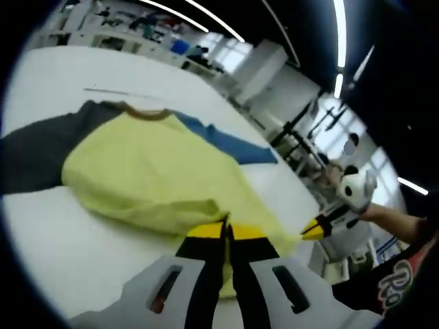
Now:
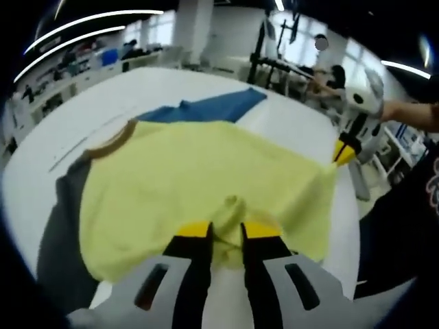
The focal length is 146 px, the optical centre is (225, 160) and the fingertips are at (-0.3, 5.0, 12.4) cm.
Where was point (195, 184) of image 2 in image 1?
[185, 183]
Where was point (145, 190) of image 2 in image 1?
[147, 160]
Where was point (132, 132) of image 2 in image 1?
[164, 118]
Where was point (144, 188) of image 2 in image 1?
[147, 159]
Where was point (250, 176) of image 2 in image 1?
[227, 205]
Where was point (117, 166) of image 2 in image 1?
[138, 131]
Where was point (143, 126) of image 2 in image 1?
[174, 121]
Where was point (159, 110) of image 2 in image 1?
[191, 118]
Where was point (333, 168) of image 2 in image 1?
[296, 238]
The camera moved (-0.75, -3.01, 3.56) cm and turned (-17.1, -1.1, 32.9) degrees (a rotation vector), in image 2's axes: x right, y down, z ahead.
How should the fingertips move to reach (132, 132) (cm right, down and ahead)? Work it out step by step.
In image 1: (164, 118)
Lens distortion: too large to triangulate
Depth ≈ 21.9 cm
Right of the camera ≈ -16.6 cm
Down from the camera ≈ -5.1 cm
Offset = (right, down, depth) - fingertips = (-16.6, -5.1, 21.9) - (-0.3, 5.0, 12.4) = (-16.3, -10.1, 9.5) cm
Between the fingers? no
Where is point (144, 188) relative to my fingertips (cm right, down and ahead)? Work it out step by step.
In image 1: (147, 159)
Lens distortion: significant, but it mostly cancels in the depth
With the camera's turn undone = (147, 159) rotated by (17.1, 1.1, -32.9) degrees = (150, 159)
Parallax in y = 159 - 188 = -29 px
Pixels from centre = 159 - 160 = -1 px
Depth = (focal length · move down - pixels from centre · move ahead) / parallax = (146 · (-3.01) - (-1) · 3.56) / (-29) = (-439.46 - (-3.56)) / (-29) = -435.9 / (-29) = 15.0 cm
Right of the camera ≈ -9.5 cm
Down from the camera ≈ 3.3 cm
Offset = (right, down, depth) - fingertips = (-9.5, 3.3, 15.0) - (-0.3, 5.0, 12.4) = (-9.2, -1.7, 2.6) cm
Between the fingers? no
